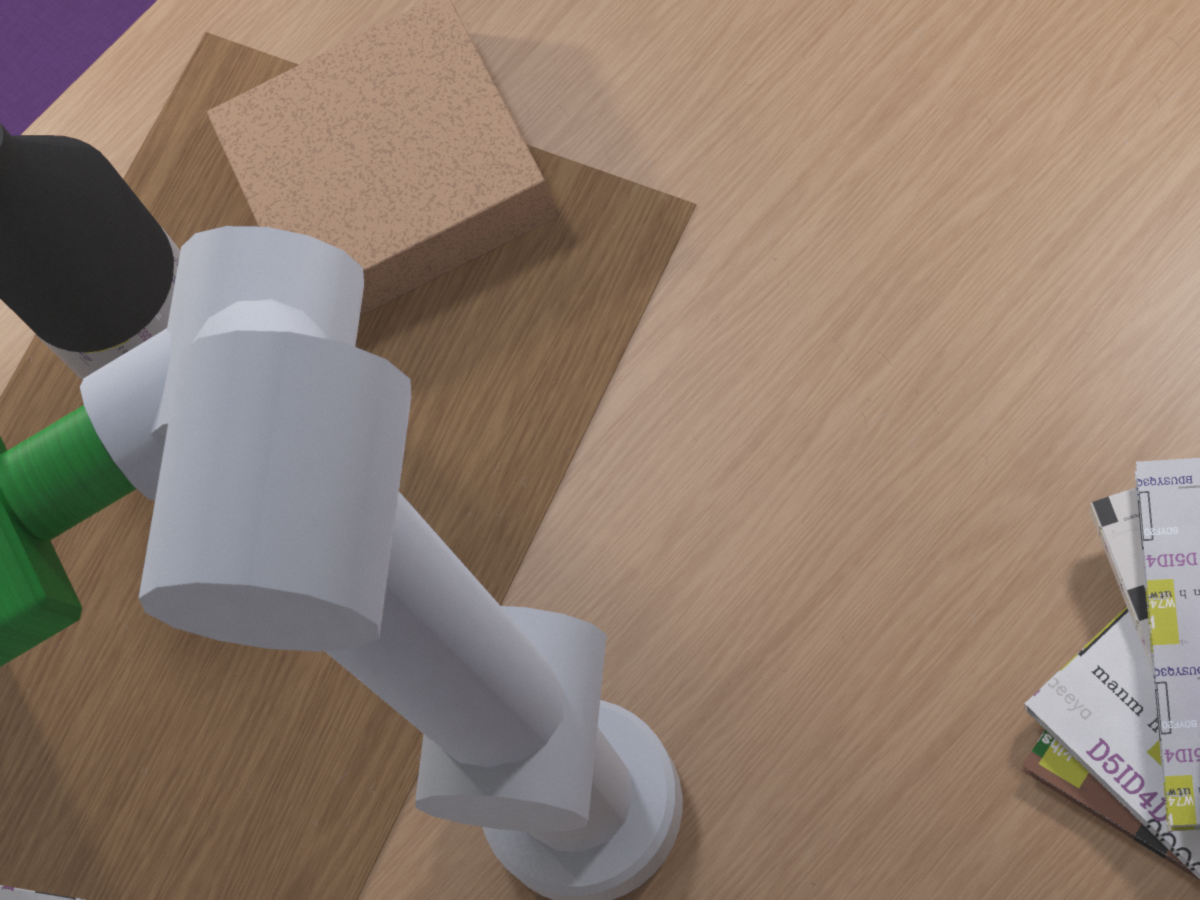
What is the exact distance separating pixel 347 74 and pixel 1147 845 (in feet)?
2.093

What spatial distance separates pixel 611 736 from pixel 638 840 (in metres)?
0.058

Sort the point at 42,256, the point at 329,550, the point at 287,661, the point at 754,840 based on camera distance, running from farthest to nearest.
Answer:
the point at 287,661, the point at 754,840, the point at 42,256, the point at 329,550

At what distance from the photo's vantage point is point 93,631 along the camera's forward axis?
1.346m

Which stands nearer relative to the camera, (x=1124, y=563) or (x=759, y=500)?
(x=1124, y=563)

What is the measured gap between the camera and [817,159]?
137.3 cm

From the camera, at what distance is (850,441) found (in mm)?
1308

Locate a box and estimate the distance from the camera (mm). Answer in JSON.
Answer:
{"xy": [388, 153], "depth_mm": 1367}

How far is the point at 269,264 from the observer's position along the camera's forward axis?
97.5cm

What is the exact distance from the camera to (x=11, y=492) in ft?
3.251

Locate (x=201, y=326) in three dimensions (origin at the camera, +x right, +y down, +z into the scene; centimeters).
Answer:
(-16.6, -5.1, 97.1)

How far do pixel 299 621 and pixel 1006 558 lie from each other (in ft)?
1.935

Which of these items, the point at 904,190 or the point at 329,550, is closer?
the point at 329,550

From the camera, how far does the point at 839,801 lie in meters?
1.238

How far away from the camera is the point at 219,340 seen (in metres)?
0.774

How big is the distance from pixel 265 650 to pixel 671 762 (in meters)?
0.248

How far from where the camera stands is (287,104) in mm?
1391

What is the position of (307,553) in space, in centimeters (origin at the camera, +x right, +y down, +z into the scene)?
(-9.4, 3.3, 74.6)
